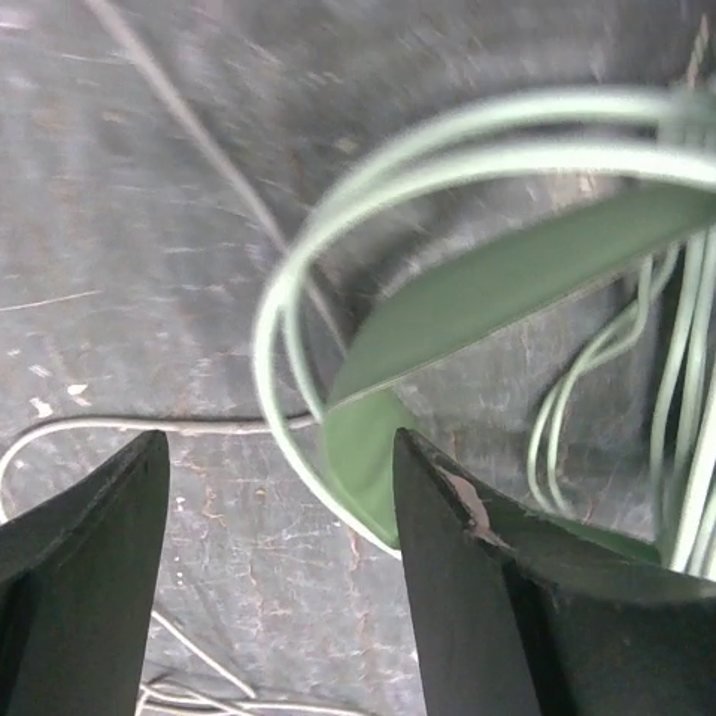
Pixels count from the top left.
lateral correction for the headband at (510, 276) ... Right.
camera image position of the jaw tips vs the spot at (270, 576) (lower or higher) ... Higher.
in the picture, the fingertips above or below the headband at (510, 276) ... Below.
